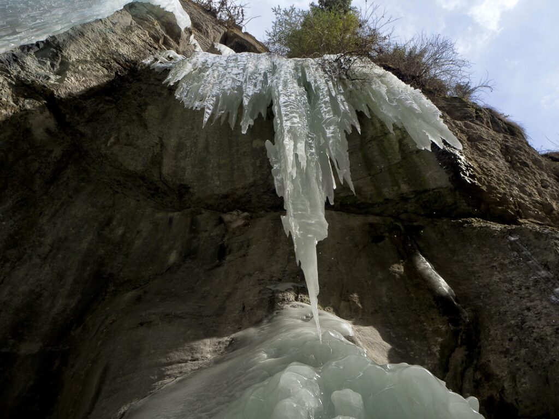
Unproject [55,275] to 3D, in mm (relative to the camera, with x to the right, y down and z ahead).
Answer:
(-1859, 552, 3562)

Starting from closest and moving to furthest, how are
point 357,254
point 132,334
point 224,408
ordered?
1. point 224,408
2. point 132,334
3. point 357,254

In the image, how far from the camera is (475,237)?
140 inches

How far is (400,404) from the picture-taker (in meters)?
1.43

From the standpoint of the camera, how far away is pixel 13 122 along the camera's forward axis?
3584 millimetres

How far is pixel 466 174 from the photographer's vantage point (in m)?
3.81

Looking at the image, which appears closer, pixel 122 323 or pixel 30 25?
pixel 122 323

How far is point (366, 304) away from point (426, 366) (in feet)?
2.06

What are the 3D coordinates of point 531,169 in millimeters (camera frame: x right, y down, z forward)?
(2553, -401, 4340)

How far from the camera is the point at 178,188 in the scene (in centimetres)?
409

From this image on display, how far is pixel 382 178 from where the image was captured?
13.1 feet

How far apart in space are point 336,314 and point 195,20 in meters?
6.47

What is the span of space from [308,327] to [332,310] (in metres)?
0.79

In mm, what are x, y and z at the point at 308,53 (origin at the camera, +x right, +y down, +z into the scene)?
(508, -2773, 7594)

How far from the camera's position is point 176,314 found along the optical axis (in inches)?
123

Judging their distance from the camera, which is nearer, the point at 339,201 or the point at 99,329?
the point at 99,329

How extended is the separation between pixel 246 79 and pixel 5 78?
214 cm

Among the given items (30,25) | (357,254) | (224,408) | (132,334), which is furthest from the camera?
(30,25)

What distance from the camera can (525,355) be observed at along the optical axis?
271cm

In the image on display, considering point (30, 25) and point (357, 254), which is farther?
point (30, 25)

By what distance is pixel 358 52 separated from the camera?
464 centimetres

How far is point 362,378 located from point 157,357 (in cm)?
160

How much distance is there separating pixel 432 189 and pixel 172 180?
2393 millimetres
